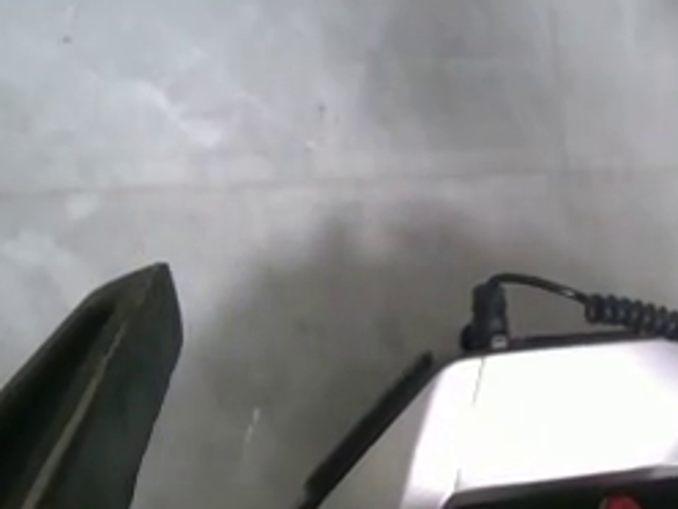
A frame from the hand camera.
In camera coordinates, the grey floor at (397, 80) has a depth of 86.3 cm.
From the lens, point (209, 69) is about 84.2 cm away.
Measured from the camera, point (384, 67) is 86.2 cm away.
The front-to-back separation from point (332, 472) back to point (463, 80) is 28.0 cm.
Depth-wise, of point (83, 135) and point (364, 433), the nearer is point (364, 433).
